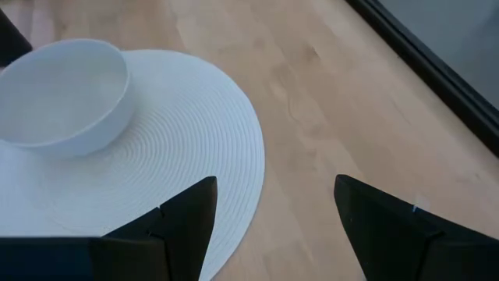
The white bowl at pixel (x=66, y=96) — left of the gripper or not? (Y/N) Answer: Y
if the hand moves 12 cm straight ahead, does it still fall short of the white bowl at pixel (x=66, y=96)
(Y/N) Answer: Y
